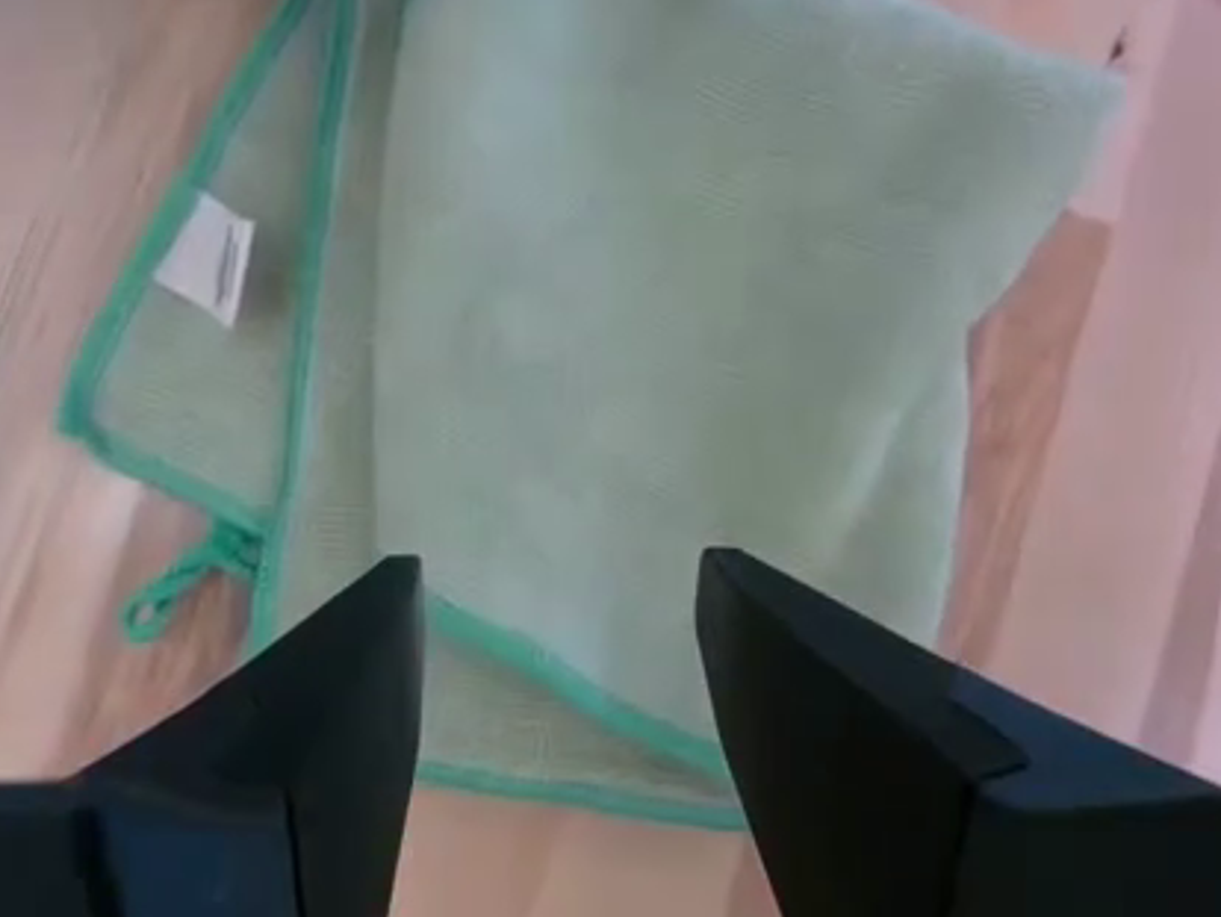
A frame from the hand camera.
**Question:** What's the minimum gripper opening that fits around the small white tag?
Options: 1.0 cm | 2.1 cm
**Answer:** 2.1 cm

**Question:** Estimate the camera's range to the small white tag.
Options: 23.6 cm | 49.2 cm
**Answer:** 23.6 cm

